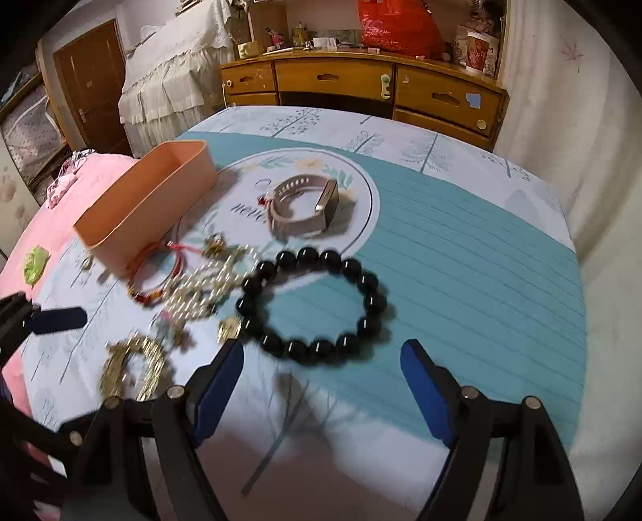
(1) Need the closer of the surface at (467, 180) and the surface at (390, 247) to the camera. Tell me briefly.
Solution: Should be the surface at (390, 247).
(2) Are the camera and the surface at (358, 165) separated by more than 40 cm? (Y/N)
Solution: N
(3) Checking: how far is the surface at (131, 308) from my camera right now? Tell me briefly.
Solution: Roughly 16.6 cm.
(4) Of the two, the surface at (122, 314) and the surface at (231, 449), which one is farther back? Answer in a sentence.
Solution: The farther one is the surface at (122, 314).
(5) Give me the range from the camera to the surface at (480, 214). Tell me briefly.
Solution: About 19.7 cm.
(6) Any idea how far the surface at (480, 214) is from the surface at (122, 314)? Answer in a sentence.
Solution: My estimate is 34.5 cm.
